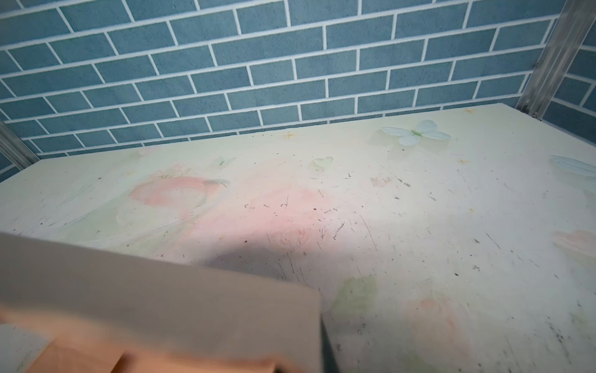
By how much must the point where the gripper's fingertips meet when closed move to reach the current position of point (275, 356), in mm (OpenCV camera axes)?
(-20, 64, 66)

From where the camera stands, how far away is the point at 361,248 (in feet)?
0.747

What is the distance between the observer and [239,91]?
0.453m

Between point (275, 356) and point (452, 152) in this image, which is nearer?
point (275, 356)

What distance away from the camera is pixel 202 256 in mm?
246

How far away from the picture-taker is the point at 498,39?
1.288ft

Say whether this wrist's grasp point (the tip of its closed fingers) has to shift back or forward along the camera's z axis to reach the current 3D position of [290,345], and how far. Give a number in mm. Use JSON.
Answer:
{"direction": "back", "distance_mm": 24}

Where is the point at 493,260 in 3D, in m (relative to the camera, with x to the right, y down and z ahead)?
(0.181, 0.058, 0.200)

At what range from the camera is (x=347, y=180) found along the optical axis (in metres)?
0.317

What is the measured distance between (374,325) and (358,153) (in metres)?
0.264

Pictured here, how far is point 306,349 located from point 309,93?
1.509 ft

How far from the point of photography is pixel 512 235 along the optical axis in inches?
8.54

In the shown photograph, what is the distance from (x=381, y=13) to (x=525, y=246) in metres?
0.393

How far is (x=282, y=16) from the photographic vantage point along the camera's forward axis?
37.6 centimetres

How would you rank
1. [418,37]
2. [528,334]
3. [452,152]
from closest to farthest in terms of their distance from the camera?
[528,334] < [452,152] < [418,37]

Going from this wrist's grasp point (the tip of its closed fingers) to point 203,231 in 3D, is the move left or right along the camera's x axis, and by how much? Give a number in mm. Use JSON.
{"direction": "left", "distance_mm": 130}

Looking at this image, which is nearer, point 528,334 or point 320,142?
point 528,334

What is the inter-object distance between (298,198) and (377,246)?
12.3 cm

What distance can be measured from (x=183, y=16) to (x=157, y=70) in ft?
0.385

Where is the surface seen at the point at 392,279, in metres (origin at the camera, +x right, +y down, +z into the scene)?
(0.084, 0.074, 0.198)

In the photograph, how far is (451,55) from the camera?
408 millimetres

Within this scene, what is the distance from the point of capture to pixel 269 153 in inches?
16.22

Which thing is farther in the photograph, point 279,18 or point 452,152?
point 279,18

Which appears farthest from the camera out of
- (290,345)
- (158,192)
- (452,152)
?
(158,192)

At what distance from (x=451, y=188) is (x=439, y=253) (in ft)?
0.359

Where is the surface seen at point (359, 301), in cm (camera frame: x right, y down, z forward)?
(5.0, 8.8, 18.7)

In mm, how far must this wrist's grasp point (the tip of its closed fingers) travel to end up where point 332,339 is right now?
97
